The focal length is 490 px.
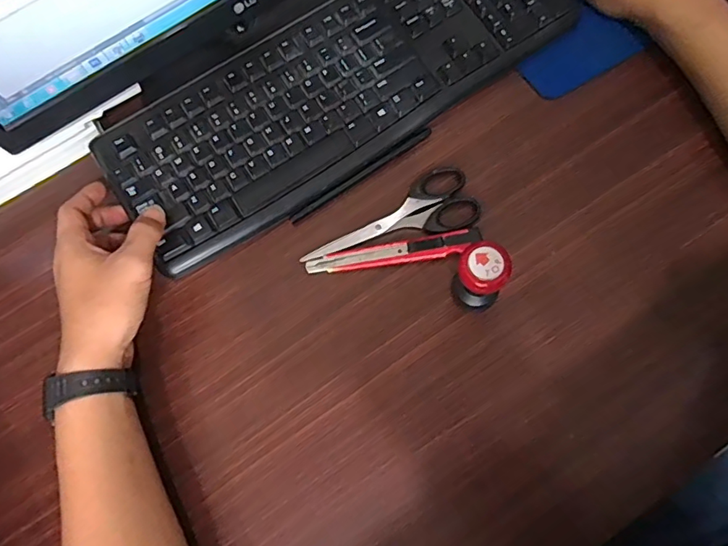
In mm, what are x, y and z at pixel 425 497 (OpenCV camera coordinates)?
(45, 162, 363)

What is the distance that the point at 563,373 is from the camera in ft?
1.243

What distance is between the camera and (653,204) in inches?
15.92

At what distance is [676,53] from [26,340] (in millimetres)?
614

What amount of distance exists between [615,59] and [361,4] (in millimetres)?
238

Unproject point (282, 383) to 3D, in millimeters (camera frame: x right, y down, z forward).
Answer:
(-64, 87, 396)

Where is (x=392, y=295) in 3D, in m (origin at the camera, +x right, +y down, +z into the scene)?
(0.024, 0.018, 0.405)

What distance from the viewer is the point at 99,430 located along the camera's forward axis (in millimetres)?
329

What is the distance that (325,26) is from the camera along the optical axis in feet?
1.472

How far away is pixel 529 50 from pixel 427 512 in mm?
399

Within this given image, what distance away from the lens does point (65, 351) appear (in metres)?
0.346

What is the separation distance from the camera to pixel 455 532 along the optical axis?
35.8 centimetres

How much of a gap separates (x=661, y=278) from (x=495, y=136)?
179 mm

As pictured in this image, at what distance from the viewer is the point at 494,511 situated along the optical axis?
361 mm

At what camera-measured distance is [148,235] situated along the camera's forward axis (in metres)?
0.381

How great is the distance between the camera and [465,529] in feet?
1.176

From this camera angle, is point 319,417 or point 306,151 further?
point 306,151

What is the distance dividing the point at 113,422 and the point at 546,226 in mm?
359

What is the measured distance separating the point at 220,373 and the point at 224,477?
0.077m

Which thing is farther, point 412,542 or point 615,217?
point 615,217
